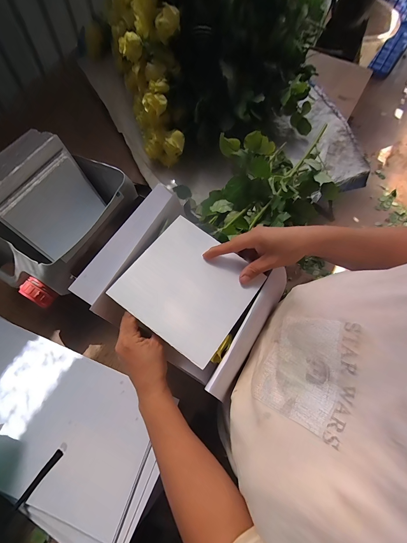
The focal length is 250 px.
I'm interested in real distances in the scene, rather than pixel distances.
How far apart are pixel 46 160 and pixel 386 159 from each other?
6.754 ft

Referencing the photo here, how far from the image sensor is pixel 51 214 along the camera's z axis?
480 mm

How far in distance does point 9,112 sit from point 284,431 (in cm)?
130.4

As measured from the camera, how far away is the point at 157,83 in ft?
1.878

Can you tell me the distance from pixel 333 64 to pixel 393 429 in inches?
39.17

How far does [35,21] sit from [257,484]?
1436 millimetres

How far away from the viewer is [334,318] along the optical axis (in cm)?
24.6

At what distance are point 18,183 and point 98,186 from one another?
153 millimetres

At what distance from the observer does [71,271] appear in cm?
43.1

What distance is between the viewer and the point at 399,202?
1671 mm

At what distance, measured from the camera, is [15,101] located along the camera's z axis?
958 mm

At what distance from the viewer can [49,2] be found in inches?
37.07

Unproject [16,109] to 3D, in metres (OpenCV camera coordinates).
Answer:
(-0.701, -0.602, 0.954)

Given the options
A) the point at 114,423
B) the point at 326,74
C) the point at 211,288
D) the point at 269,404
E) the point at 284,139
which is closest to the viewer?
the point at 269,404

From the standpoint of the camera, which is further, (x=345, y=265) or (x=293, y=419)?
(x=345, y=265)

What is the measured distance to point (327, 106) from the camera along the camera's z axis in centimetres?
79.3

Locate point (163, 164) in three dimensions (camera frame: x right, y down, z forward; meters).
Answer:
(-0.108, -0.279, 0.680)

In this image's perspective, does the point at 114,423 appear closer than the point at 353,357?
No

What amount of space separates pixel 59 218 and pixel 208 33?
499 millimetres

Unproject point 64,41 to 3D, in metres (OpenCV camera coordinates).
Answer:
(-0.557, -0.912, 1.036)

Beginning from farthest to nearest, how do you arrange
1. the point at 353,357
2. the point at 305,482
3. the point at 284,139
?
the point at 284,139
the point at 353,357
the point at 305,482

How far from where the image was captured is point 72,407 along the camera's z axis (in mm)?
409

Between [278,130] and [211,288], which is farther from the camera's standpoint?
[278,130]
